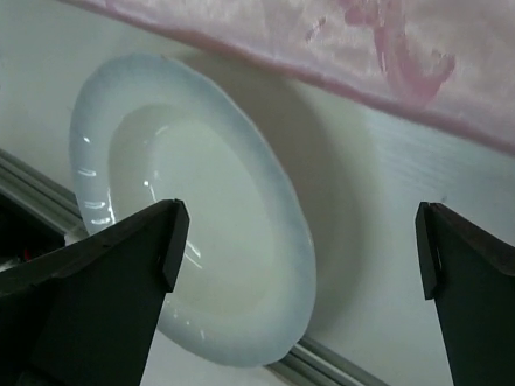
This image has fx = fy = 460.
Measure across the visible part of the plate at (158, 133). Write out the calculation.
True size ≈ 20.0 cm
Opposite edges: (95, 74), (294, 345)
Apparent size = √((294 − 95)² + (345 − 74)²) = 336 px
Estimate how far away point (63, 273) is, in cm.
8.6
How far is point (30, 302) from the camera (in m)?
0.07
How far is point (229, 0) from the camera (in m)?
0.24
